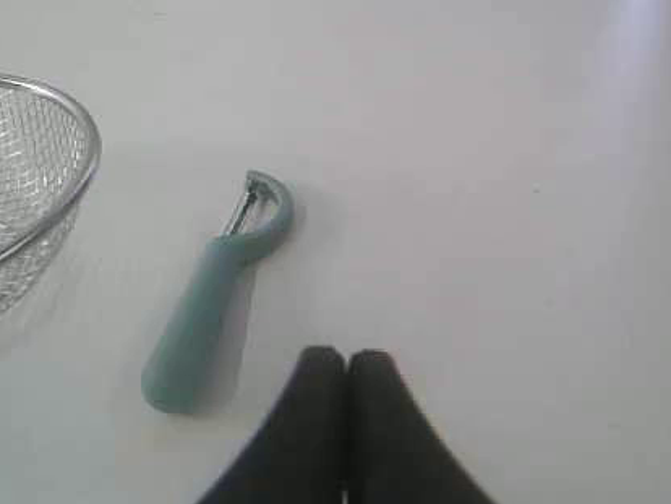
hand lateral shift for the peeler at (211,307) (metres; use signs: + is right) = -0.059
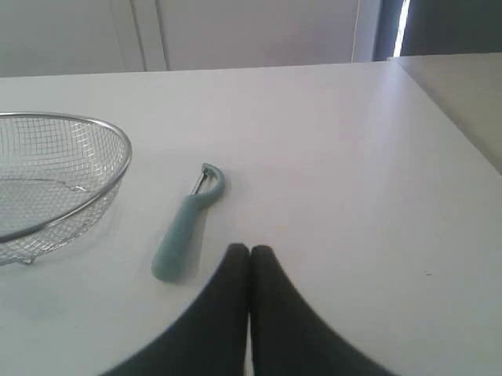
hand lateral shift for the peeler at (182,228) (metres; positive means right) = -0.061
